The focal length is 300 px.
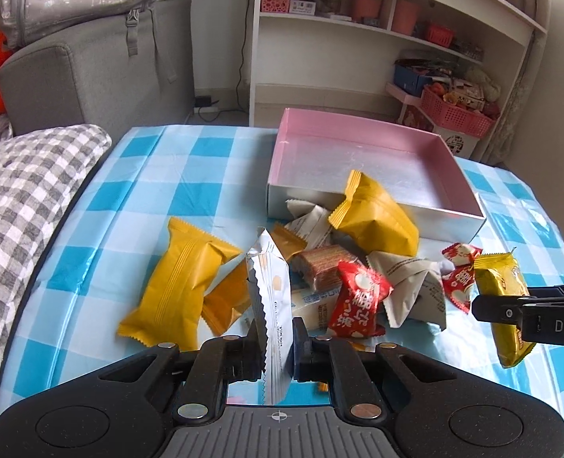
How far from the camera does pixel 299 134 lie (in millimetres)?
446

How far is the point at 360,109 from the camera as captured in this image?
1.324 meters

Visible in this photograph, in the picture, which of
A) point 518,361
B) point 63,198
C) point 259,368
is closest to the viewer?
point 259,368

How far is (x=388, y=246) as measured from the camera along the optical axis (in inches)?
10.08

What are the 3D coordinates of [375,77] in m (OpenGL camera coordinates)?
(0.434, 0.721, -1.217)

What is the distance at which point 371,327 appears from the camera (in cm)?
21.2

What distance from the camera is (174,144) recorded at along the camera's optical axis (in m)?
0.402

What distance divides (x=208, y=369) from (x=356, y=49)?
4.524 feet

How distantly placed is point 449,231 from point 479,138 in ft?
3.305

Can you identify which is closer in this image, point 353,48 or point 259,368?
point 259,368

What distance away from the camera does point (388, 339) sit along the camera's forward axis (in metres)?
0.231

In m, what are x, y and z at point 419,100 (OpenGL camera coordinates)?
(0.576, 0.556, -1.072)

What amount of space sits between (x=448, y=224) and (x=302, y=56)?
112.8 cm

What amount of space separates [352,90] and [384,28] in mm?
395

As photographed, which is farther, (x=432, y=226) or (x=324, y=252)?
(x=432, y=226)

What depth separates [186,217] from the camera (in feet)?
1.010

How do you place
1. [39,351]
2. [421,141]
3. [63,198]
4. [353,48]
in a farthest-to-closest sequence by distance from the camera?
[353,48] → [421,141] → [63,198] → [39,351]

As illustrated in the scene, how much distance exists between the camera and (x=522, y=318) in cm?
11.8

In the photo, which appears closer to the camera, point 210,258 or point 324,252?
point 210,258

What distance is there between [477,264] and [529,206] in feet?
1.298

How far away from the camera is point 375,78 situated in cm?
122.0

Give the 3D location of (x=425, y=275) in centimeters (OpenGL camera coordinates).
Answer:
(11.5, -3.6, -21.5)

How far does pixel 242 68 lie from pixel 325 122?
0.787 m
